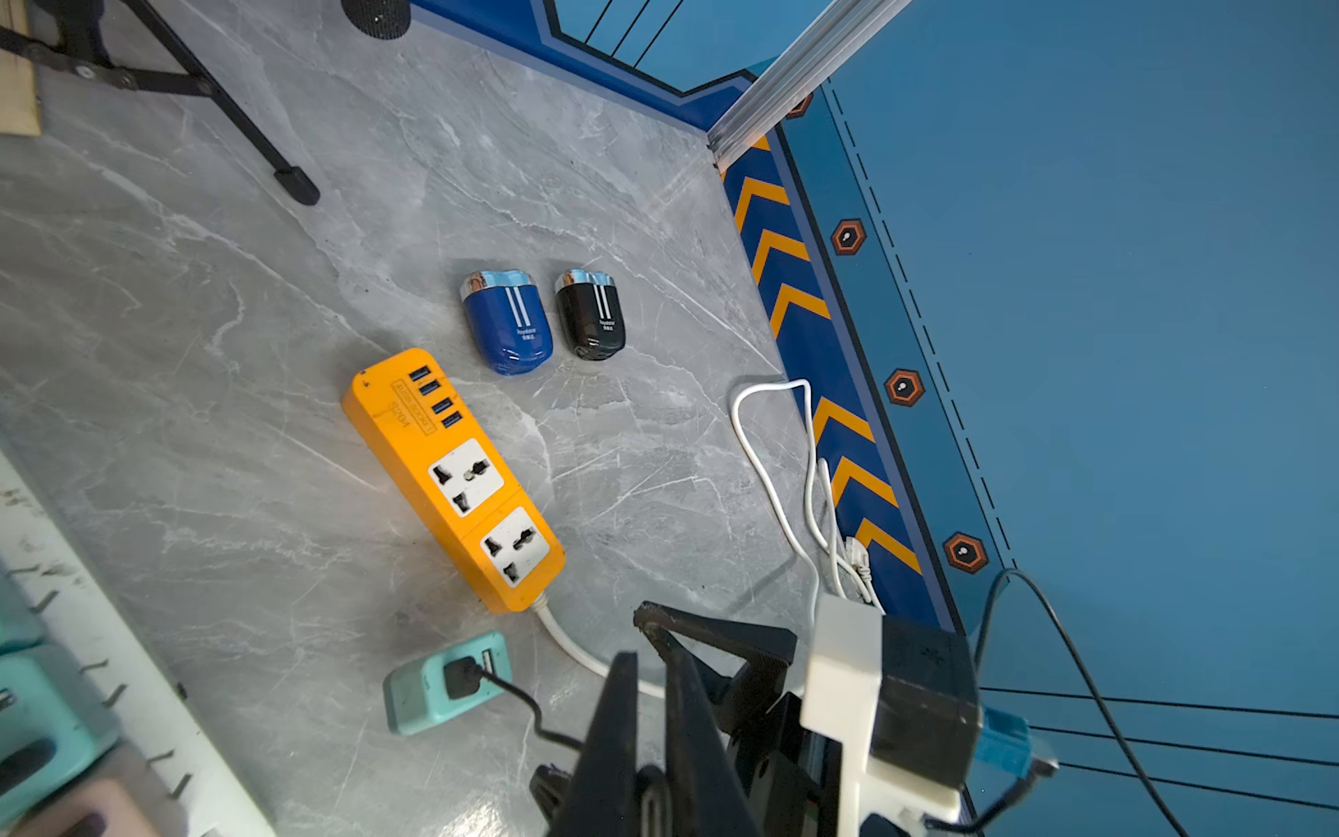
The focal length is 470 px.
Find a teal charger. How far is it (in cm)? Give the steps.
Location: (425, 692)
Edge pixels: (435, 653), (458, 715)
Size in the image = √((458 − 435)² + (715 − 653)²) = 66 px
Actual size ≈ 2.9 cm
Distance = focal length × actual size / size in the image = 470 × 2.9 / 66 = 20.7 cm
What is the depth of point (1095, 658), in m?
0.492
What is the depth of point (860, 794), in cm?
14.8
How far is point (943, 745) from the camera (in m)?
0.131
